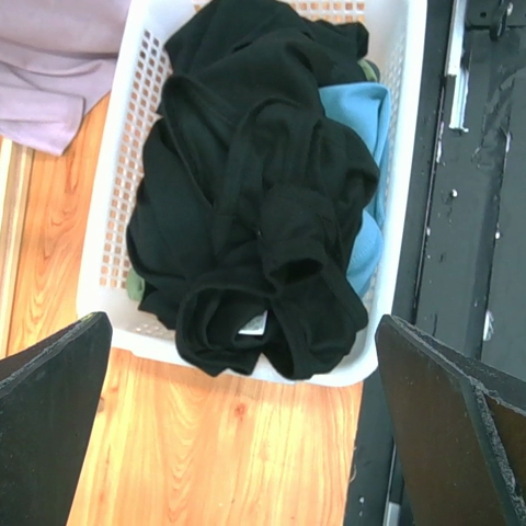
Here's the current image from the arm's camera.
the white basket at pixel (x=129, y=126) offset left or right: 11.2 centimetres to the left
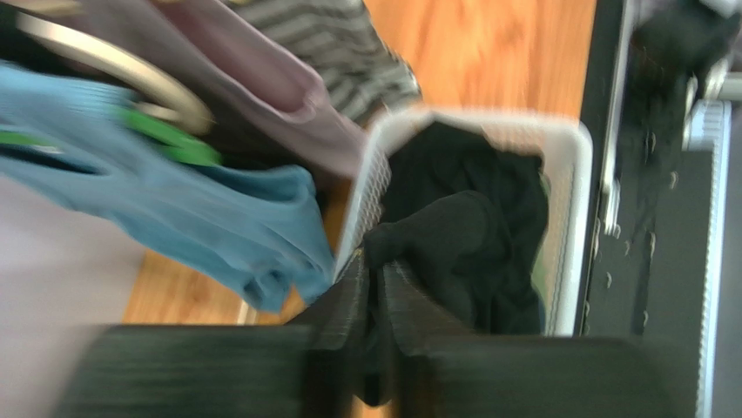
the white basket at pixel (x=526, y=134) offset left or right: 17.8 centimetres to the right
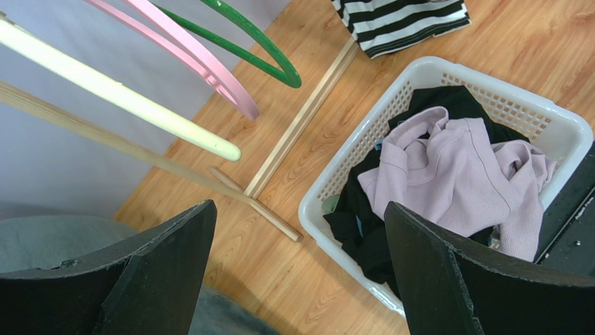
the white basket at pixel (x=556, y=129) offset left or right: 34.3 centimetres to the right
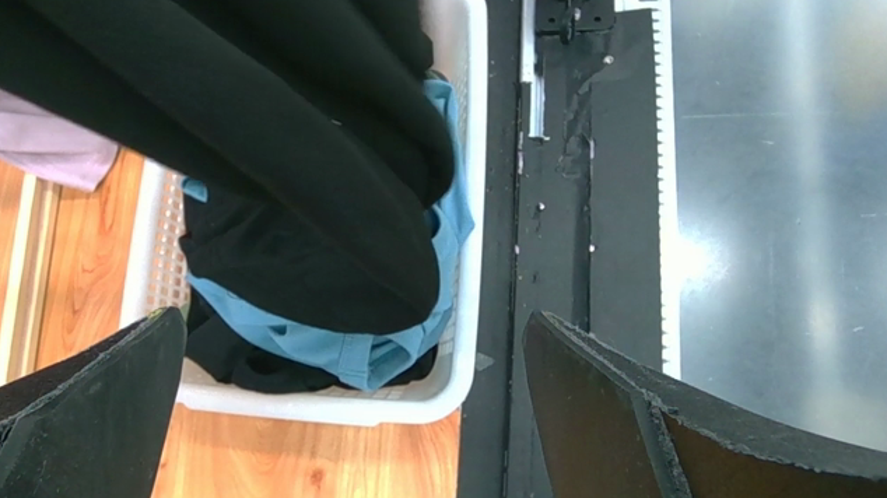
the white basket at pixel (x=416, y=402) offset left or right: 3.9 centimetres to the right
